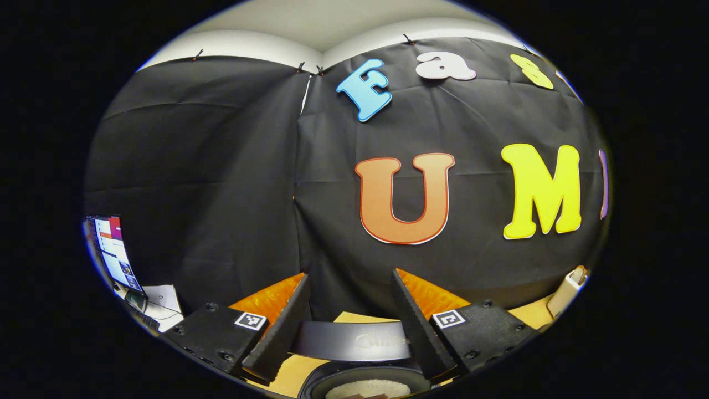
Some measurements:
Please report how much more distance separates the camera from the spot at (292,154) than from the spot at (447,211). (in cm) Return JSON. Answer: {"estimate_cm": 26.5}
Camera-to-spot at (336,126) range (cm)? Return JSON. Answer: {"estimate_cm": 64.5}
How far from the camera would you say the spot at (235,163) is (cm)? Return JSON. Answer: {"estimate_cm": 54.6}
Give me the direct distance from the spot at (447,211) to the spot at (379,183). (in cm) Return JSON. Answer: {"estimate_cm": 22.5}
